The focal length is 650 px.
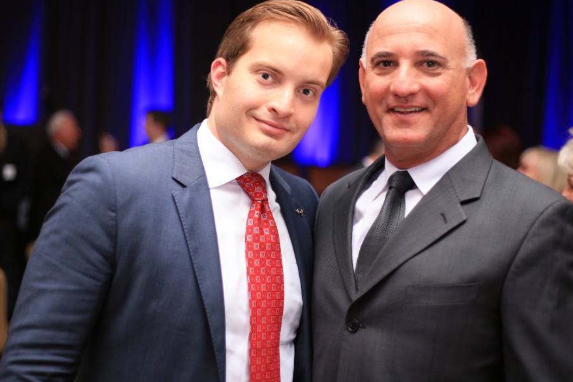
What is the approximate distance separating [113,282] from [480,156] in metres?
0.98

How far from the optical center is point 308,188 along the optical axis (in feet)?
6.93

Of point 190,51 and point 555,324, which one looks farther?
point 190,51

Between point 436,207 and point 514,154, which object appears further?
point 514,154

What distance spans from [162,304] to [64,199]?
33cm

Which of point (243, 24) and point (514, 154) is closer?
point (243, 24)

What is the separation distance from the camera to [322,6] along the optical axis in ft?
25.8

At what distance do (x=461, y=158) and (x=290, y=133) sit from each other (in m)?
0.46

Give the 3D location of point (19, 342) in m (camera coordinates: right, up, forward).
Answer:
(-0.59, -0.33, 1.43)

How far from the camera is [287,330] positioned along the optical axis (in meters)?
1.69

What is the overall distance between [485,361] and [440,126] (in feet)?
1.98

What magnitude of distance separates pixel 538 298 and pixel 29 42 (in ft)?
21.6

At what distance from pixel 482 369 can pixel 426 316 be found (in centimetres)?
18

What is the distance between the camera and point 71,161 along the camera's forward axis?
5.83 metres

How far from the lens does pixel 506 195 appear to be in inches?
61.2

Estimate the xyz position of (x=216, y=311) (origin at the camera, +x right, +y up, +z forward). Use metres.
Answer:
(-0.16, -0.28, 1.50)

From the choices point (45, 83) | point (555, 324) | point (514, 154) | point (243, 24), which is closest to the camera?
point (555, 324)

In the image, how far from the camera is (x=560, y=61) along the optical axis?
28.7 ft

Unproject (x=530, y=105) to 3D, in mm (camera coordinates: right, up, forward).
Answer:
(3269, 1141, 8632)

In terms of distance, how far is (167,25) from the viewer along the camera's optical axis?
7410mm

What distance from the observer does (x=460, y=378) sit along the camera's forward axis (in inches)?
58.6

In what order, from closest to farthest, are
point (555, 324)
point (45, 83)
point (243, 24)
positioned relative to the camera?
point (555, 324) < point (243, 24) < point (45, 83)

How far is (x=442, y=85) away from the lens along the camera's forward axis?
1.70 metres
